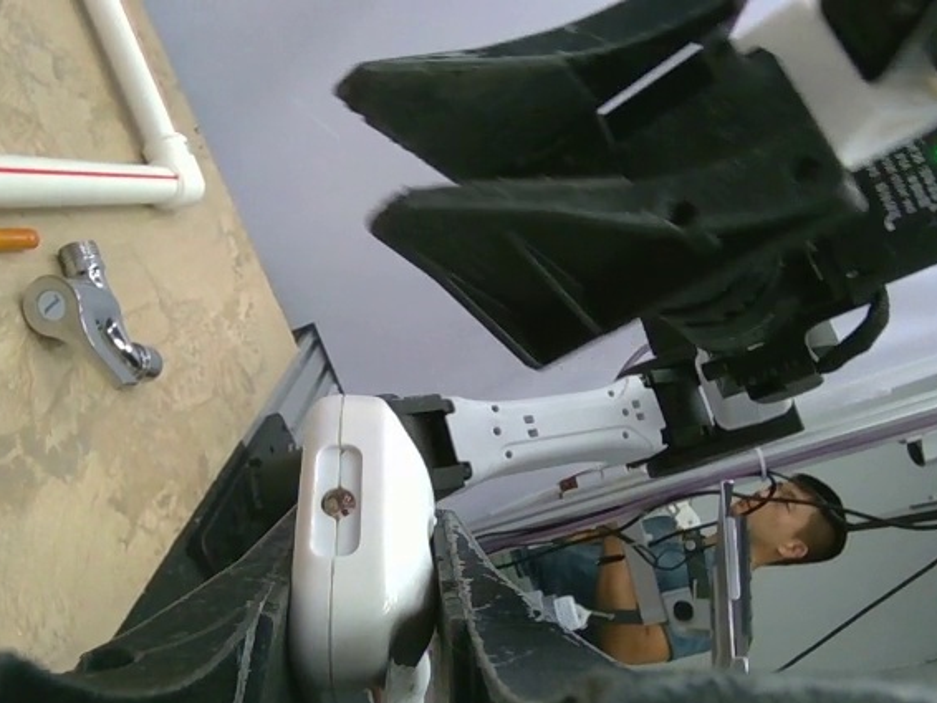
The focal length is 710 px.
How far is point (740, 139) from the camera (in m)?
0.21
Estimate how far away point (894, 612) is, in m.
2.67
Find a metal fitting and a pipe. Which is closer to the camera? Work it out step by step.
Metal fitting: pixel (72, 310), depth ~ 34.0 cm
Pipe: pixel (164, 141), depth ~ 50.6 cm
Comparison: 34.0 < 50.6
Closer to the camera: metal fitting
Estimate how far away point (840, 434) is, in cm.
73.9
